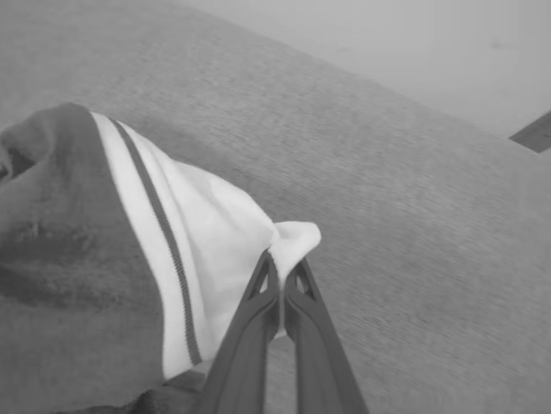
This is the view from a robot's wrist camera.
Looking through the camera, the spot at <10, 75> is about 194 millimeters away.
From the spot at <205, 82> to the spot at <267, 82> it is 45 millimeters.
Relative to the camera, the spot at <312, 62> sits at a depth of 226 millimeters.
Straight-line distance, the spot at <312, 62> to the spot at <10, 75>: 220 millimeters.
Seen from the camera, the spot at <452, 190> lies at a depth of 203 millimeters.
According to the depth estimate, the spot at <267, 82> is 214 millimeters from the camera.
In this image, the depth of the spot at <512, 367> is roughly 172 millimeters.
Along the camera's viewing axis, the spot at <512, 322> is 180 millimeters out.
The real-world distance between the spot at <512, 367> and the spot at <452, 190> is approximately 119 millimeters.
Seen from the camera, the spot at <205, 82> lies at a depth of 209 millimeters.
